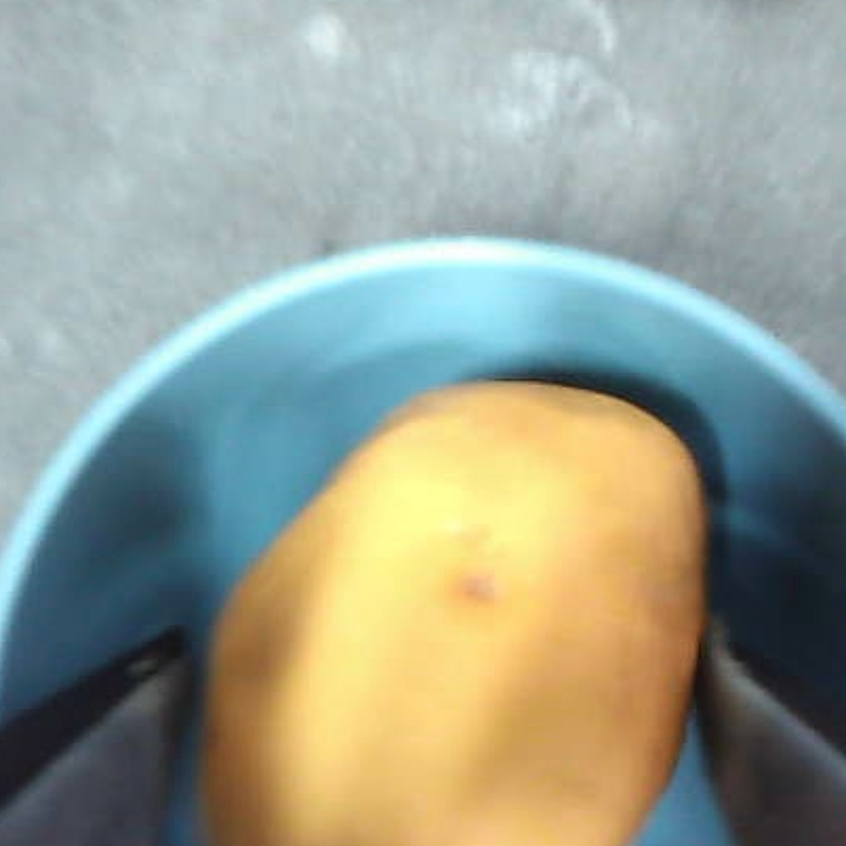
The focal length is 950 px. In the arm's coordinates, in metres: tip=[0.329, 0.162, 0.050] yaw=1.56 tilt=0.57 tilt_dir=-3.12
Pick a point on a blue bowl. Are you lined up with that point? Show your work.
Blue bowl: pixel (388, 327)
Going straight down, the gripper lands at: (443, 653)
Gap right in the picture ≈ -0.008 m
Gap up in the picture ≈ 0.046 m
Picture right, in the arm's axes = (cos(yaw), sin(yaw)) = (cos(1.56), sin(1.56)) = (0.011, 1.000)
Picture up, in the arm's axes = (-sin(yaw), cos(yaw)) = (-1.000, 0.011)
Move = gap right × picture right + gap up × picture up = -0.008 × (0.011, 1.000) + 0.046 × (-1.000, 0.011) = (-0.046, -0.007) m
New position = tip + move = (0.329, 0.162) + (-0.046, -0.007) = (0.283, 0.155) m
Distance to move = √((-0.046)² + (-0.007)²) = 0.047 m
Lined up (within 0.02 m)? 0.047 ≥ 0.02, so no
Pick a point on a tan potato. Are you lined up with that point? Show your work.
Tan potato: pixel (470, 602)
Going straight down, the gripper lands at: (443, 653)
Gap right in the picture ≈ 0.003 m
Gap up in the picture ≈ 0.005 m
Picture right, in the arm's axes = (cos(yaw), sin(yaw)) = (cos(1.56), sin(1.56)) = (0.011, 1.000)
Picture up, in the arm's axes = (-sin(yaw), cos(yaw)) = (-1.000, 0.011)
Move = gap right × picture right + gap up × picture up = 0.003 × (0.011, 1.000) + 0.005 × (-1.000, 0.011) = (-0.005, 0.003) m
New position = tip + move = (0.329, 0.162) + (-0.005, 0.003) = (0.324, 0.165) m
Distance to move = √((-0.005)² + 0.003²) = 0.006 m
Lined up (within 0.02 m)? 0.006 < 0.02, so yes
